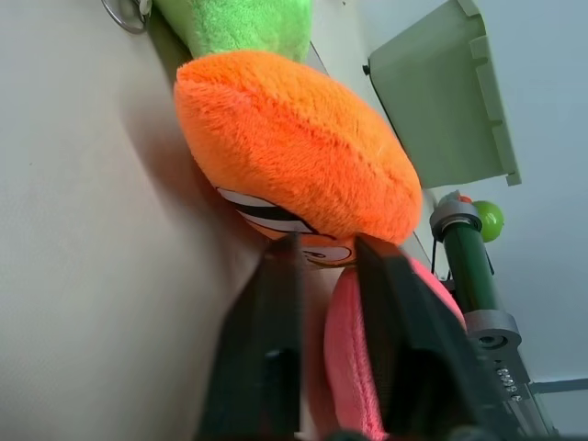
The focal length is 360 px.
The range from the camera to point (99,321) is 8.3 centimeters.
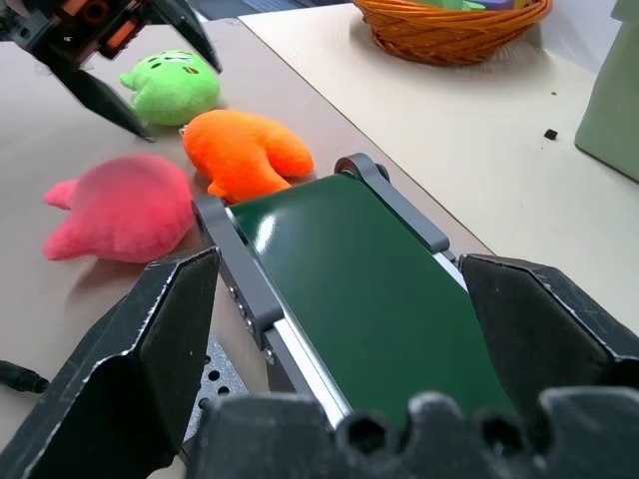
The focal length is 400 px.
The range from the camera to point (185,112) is 38.1 centimeters.
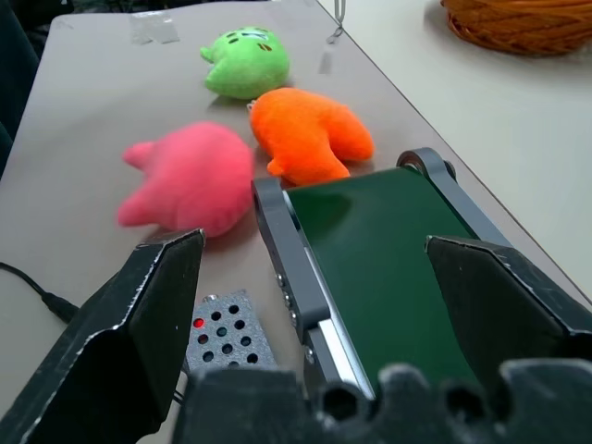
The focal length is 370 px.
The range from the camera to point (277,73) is 38.1 centimeters.
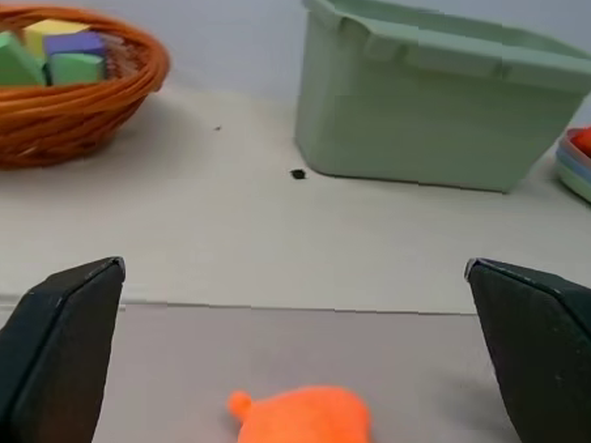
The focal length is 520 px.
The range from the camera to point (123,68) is 46.3 centimeters.
